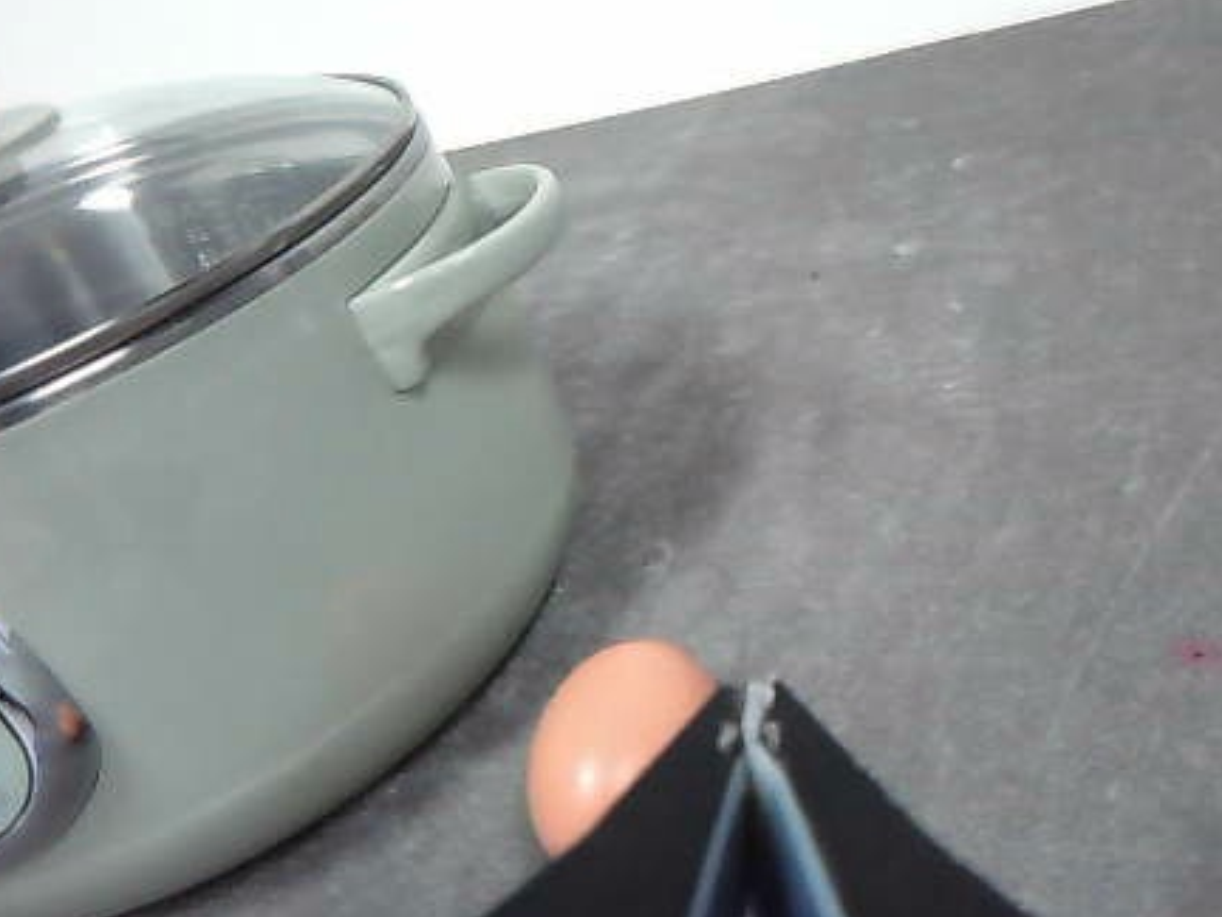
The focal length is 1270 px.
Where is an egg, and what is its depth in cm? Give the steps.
Pixel: (620, 708)
Endpoints: (529, 808), (676, 646)
Size in pixels = √((676 - 529)² + (808 - 646)²) = 219 px
Real size ≈ 4.7 cm
Depth = focal length × real size / size in pixels = 1270 × 4.7 / 219 = 27.3 cm
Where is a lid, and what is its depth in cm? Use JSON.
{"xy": [4, 205], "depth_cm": 32.5}
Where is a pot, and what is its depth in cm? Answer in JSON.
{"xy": [199, 459], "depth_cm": 26.1}
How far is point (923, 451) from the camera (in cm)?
39.2
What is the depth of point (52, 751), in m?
0.260
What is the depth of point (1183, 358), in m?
0.396
